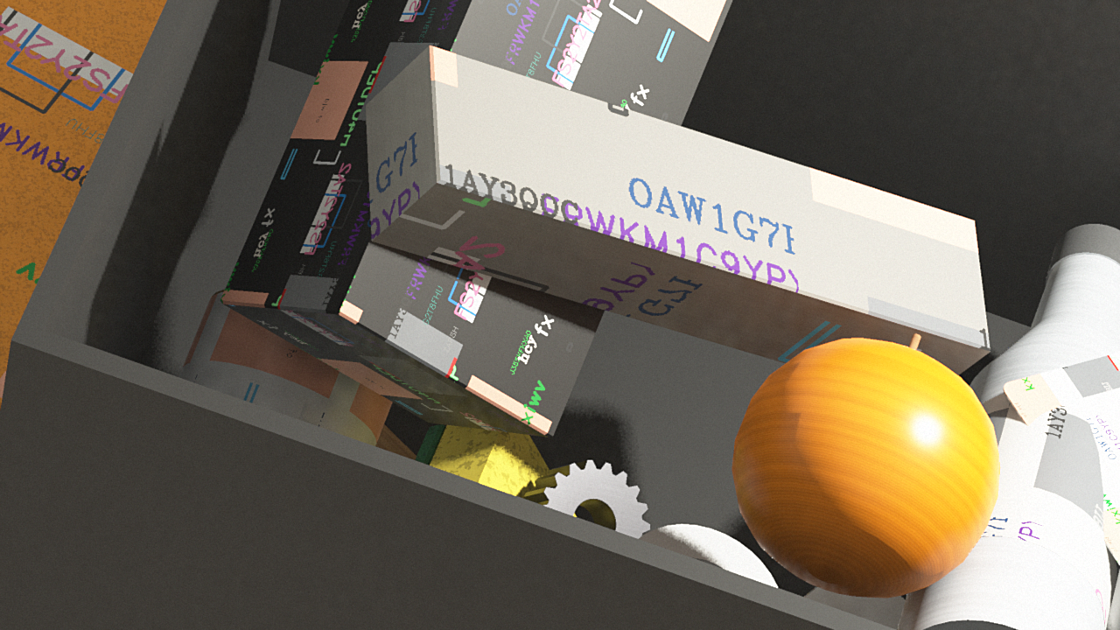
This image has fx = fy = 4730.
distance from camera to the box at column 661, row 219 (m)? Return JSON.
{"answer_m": 1.40}
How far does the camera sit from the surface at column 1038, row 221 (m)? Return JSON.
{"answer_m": 1.60}
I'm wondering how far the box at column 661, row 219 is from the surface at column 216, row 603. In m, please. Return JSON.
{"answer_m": 0.17}
